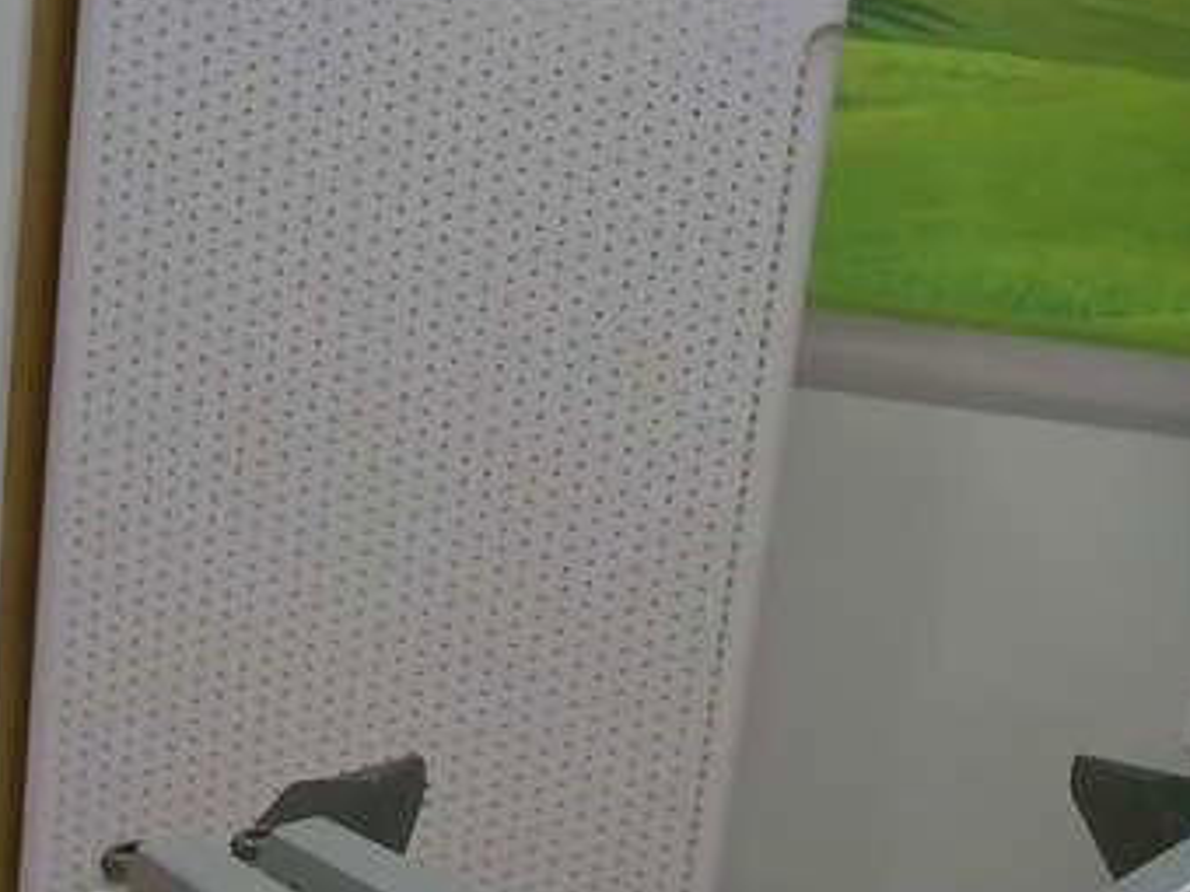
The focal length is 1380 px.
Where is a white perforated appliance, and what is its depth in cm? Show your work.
Location: (446, 152)
Opposite edges: (50, 467), (762, 555)
Size in pixels = sqrt((762 - 50)**2 + (555 - 467)**2) = 717 px
Real size ~ 54.0 cm
Depth = focal length * real size / size in pixels = 1380 * 54.0 / 717 = 103.9 cm
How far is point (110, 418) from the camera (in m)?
1.031
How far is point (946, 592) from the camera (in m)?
1.515
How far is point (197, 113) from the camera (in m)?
0.994
